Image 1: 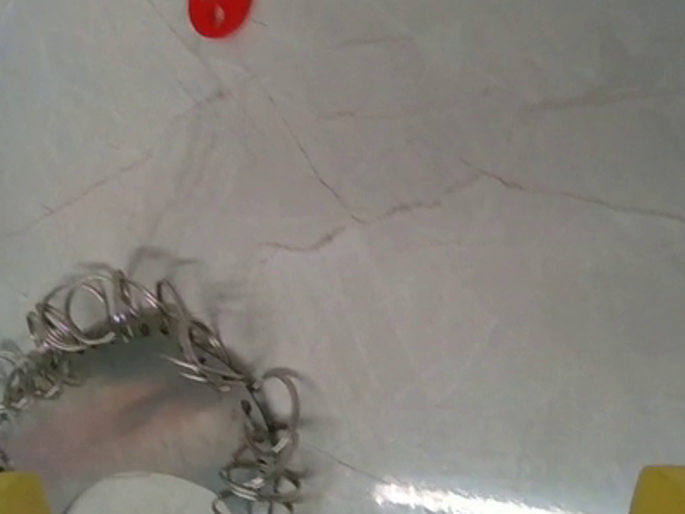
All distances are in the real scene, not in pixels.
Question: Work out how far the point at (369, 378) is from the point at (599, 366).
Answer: 57mm.

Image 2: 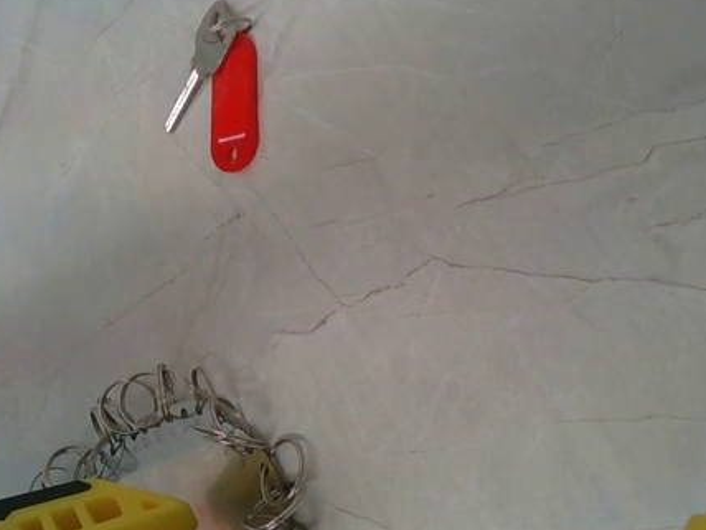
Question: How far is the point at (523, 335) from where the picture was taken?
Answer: 164mm.

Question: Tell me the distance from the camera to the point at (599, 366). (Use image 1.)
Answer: 140mm.

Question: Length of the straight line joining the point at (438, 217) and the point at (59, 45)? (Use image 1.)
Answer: 157mm.

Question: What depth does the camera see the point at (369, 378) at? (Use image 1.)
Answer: 173mm.

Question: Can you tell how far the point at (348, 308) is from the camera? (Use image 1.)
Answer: 175mm.

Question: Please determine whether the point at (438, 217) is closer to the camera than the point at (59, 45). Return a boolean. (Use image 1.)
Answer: True

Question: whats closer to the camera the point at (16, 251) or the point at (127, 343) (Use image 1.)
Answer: The point at (127, 343).

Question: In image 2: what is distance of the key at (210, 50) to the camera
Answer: 238mm.

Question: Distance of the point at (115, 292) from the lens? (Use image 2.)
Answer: 283mm.

